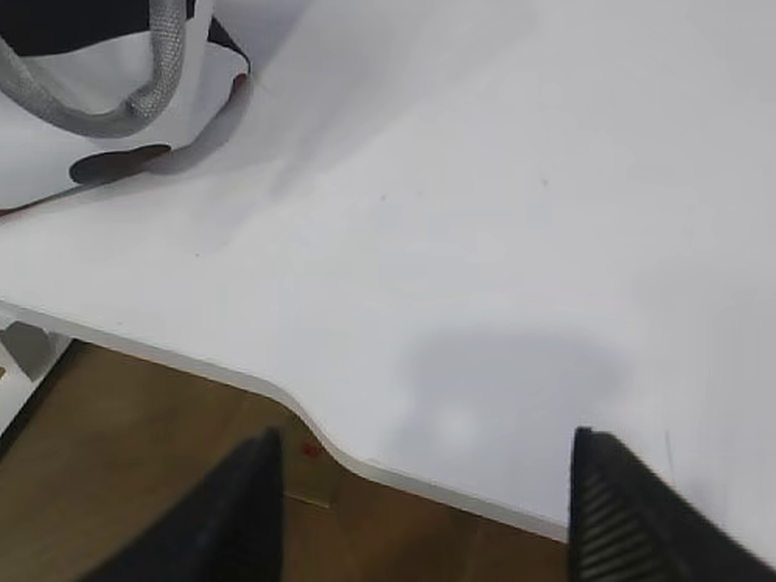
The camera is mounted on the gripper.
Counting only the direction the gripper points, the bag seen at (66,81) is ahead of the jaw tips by 11 in.
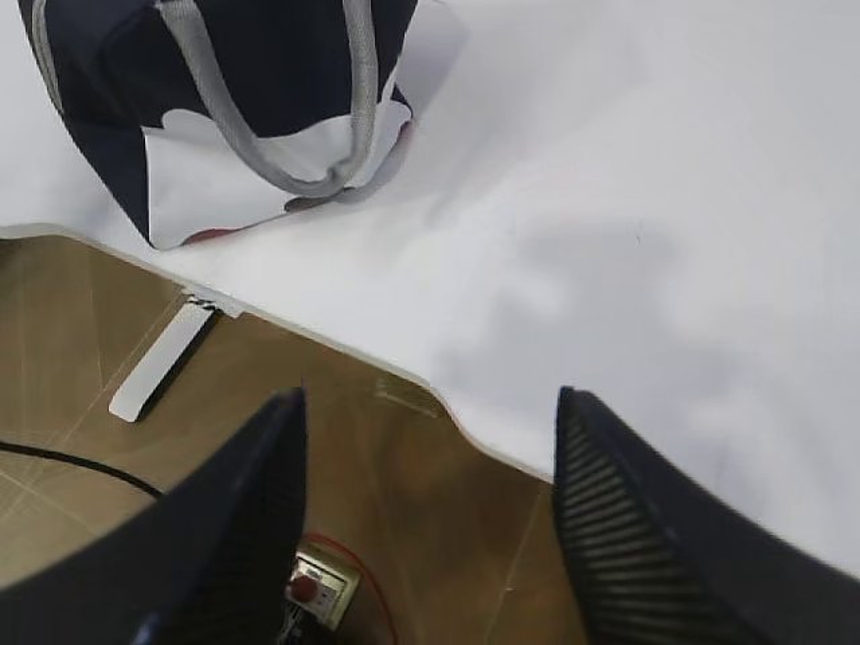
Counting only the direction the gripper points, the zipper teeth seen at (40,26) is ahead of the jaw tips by 12 in.
